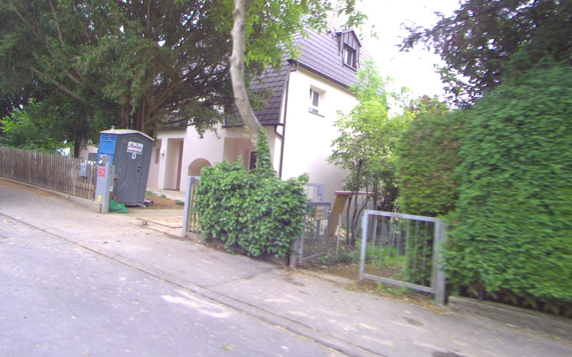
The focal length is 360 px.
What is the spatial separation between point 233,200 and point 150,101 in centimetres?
603

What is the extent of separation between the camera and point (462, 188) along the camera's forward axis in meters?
4.89

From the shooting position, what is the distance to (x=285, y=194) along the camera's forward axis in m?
5.95

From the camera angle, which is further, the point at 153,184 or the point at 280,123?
the point at 153,184

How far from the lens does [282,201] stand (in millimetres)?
5878

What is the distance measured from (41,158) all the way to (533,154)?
1147cm

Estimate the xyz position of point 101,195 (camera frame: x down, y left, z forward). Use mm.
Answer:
(394, 4552, 8809)

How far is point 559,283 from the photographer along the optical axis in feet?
13.2

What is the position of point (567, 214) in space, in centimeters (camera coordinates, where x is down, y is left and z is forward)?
(38, -309, 402)

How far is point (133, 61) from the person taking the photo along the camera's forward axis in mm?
9176

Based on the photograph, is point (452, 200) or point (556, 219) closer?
point (556, 219)

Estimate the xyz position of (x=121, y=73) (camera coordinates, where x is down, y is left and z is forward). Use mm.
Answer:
(-2452, 4021, 8682)

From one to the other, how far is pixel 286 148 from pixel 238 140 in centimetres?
303

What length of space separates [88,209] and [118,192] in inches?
57.0

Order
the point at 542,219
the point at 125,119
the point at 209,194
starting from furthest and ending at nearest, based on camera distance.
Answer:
1. the point at 125,119
2. the point at 209,194
3. the point at 542,219

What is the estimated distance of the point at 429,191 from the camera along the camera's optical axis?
16.7 feet

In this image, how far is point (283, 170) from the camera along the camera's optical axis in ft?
50.1

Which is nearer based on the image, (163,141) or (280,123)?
(280,123)

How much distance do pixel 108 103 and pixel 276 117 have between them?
20.6 feet

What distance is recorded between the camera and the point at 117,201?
10068 mm

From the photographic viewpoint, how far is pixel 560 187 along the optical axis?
13.4ft

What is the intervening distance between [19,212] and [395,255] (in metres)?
10.4

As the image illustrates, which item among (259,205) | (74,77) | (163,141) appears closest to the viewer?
(259,205)
